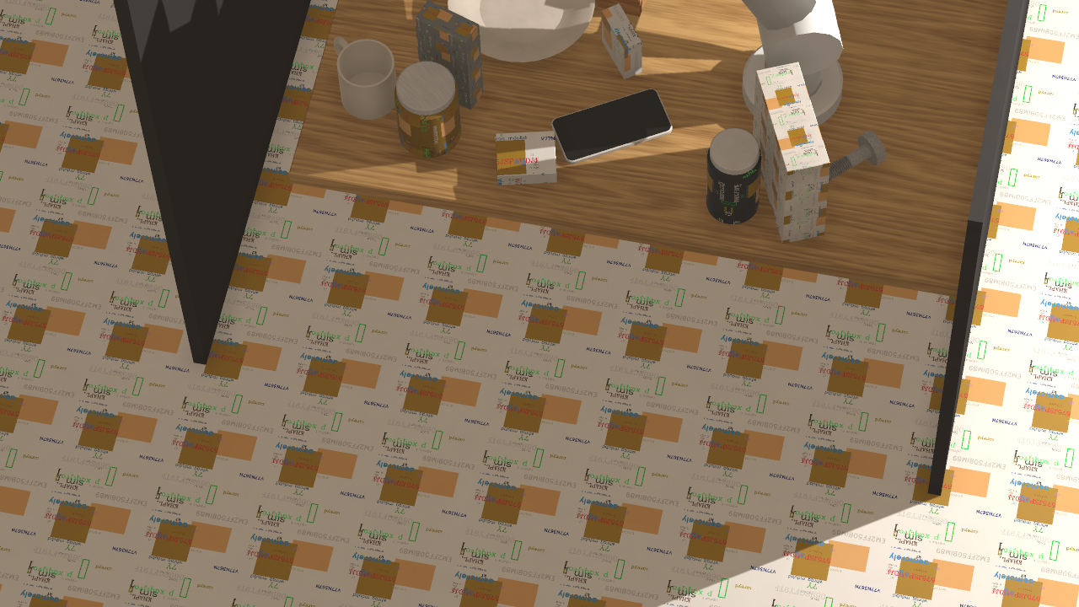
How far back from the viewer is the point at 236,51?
5686 mm

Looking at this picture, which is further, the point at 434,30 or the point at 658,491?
the point at 658,491

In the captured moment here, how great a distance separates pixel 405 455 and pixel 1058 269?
1.057 m

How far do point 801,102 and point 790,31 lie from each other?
0.320ft

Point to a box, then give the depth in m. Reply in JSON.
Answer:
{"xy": [791, 153], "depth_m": 5.070}

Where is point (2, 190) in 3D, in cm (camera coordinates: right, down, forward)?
(-85.1, -18.0, 602.0)

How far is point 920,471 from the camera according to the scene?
18.830 ft

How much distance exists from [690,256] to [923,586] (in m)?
0.660

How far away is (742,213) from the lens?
17.103ft

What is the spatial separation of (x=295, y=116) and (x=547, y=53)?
820 millimetres

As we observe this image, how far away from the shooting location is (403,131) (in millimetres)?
5267

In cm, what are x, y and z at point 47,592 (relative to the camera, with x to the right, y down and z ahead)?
(-73.6, 43.2, 567.8)

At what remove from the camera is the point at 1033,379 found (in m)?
5.810

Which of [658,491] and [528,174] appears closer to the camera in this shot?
[528,174]

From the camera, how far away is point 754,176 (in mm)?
5146

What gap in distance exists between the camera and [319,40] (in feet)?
20.149

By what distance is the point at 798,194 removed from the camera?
16.781ft

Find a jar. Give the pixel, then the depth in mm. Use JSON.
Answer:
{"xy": [733, 176], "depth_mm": 5128}
